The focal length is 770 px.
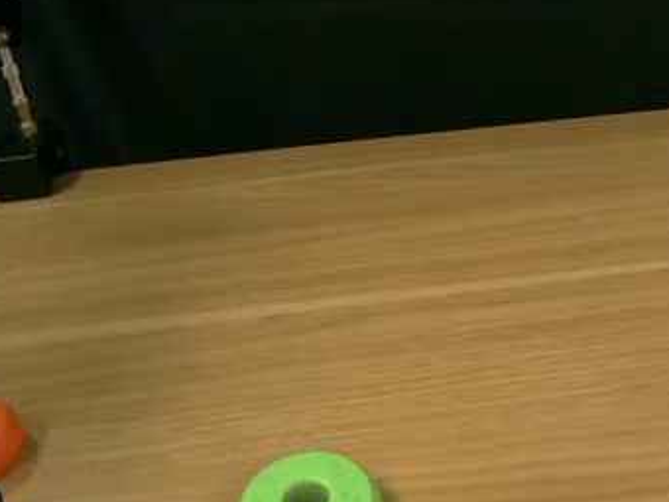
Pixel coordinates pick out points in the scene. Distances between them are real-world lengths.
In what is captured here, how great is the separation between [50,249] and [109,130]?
26.6 centimetres

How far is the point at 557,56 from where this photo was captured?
703 mm

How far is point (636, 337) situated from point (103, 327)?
0.280 metres

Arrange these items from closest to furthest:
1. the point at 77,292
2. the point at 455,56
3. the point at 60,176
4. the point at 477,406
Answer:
the point at 477,406, the point at 77,292, the point at 60,176, the point at 455,56

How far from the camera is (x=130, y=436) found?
1.135ft

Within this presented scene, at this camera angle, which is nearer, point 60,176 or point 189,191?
point 189,191

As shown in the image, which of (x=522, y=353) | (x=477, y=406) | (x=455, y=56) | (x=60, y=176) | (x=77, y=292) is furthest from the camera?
(x=455, y=56)

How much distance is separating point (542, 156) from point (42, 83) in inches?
18.40

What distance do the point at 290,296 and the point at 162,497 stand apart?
0.148 m

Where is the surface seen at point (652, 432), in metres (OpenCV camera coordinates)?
(0.133, 0.076, 0.312)

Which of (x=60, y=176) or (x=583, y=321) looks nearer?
(x=583, y=321)

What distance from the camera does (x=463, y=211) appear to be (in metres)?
0.498

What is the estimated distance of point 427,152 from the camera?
58.9cm

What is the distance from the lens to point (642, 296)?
39.6 cm

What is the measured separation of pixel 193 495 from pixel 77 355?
0.128 metres

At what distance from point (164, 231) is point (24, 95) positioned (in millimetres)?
185

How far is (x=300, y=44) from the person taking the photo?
0.704 metres

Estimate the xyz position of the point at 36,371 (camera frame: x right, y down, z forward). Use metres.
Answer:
(-0.152, 0.061, 0.396)

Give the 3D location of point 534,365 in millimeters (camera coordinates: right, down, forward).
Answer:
(94, 54, 358)

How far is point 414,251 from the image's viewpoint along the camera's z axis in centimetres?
46.1

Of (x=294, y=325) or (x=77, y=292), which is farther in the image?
(x=77, y=292)

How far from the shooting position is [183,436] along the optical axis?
342 mm

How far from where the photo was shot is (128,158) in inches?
30.06
